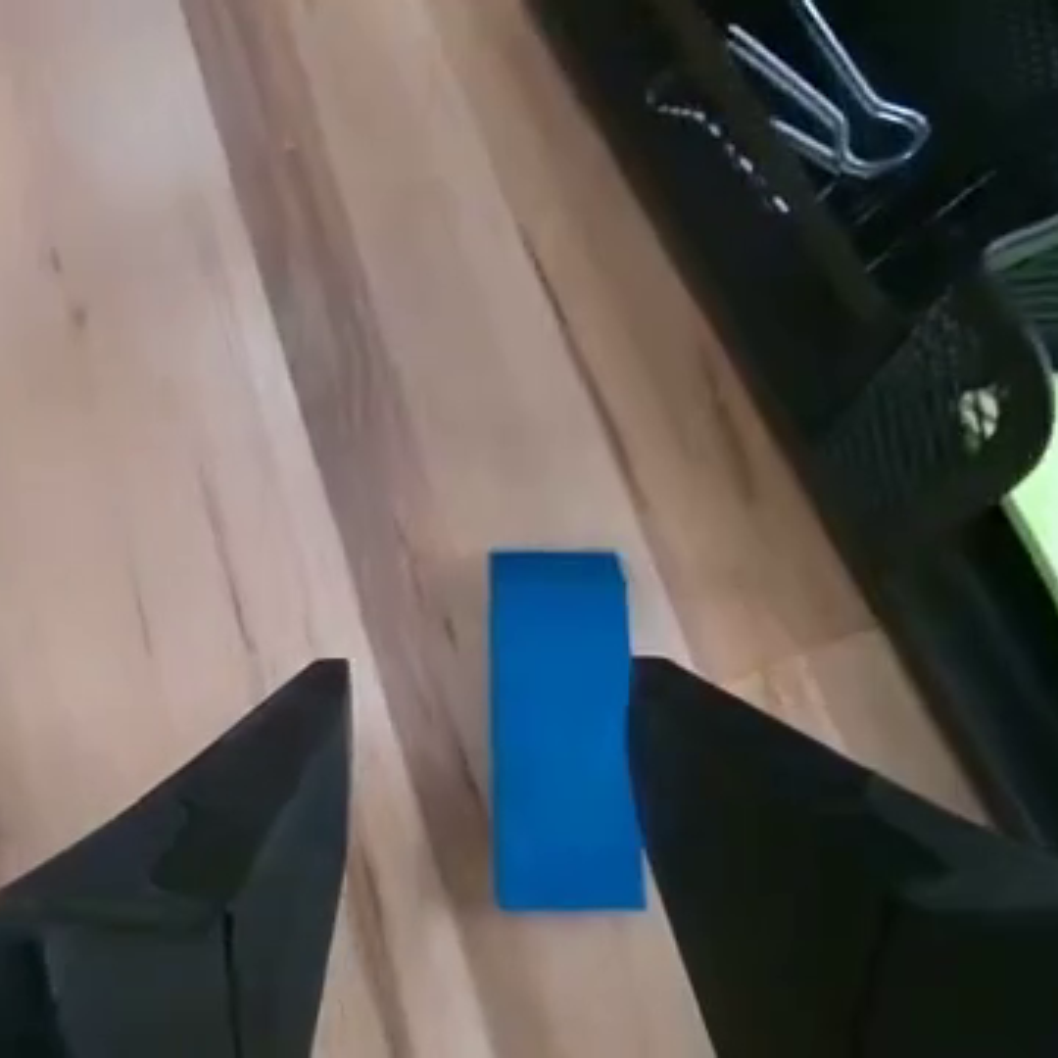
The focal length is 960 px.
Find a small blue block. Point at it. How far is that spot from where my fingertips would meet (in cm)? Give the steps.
Where the fingertips would meet: pixel (501, 697), depth ~ 10.9 cm
Small blue block: pixel (565, 730), depth ~ 12.5 cm
Ahead = object depth - fingertip depth = 12.5 - 10.9 = 1.6 cm
Right of the fingertips ~ 1.0 cm
Down from the fingertips ~ 0.7 cm
Total distance = sqrt(ahead**2 + right**2 + down**2) = sqrt(1.6**2 + 1.0**2 + 0.7**2) = 2.0 cm
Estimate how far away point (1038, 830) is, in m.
0.13
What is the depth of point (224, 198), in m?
0.17
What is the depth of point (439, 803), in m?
0.13
